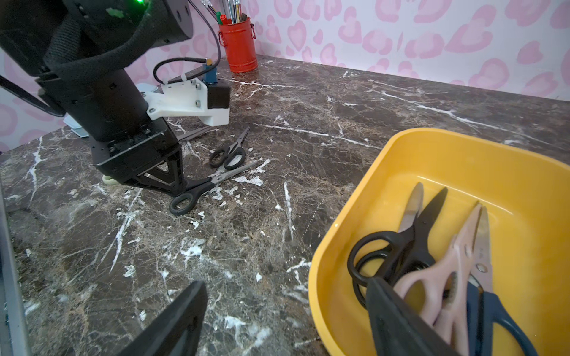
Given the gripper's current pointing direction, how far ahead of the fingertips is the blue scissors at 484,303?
Roughly 40 mm.
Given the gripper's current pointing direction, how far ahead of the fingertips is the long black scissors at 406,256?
Roughly 70 mm.
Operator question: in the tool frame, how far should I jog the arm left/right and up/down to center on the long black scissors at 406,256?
Right: 111 mm, down: 51 mm.
